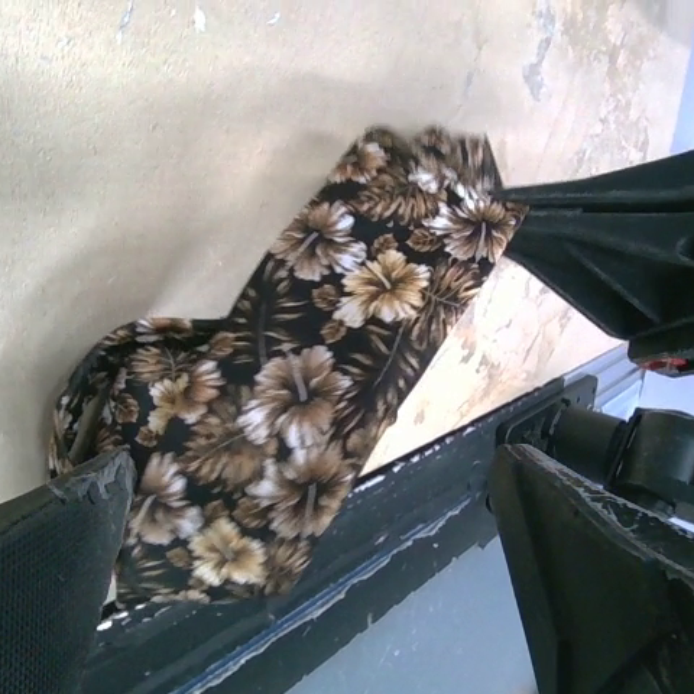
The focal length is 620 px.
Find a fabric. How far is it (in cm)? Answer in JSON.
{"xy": [250, 396], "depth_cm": 18.2}
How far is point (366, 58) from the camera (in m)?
0.293
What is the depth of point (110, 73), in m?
0.205
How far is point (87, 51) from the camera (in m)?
0.198
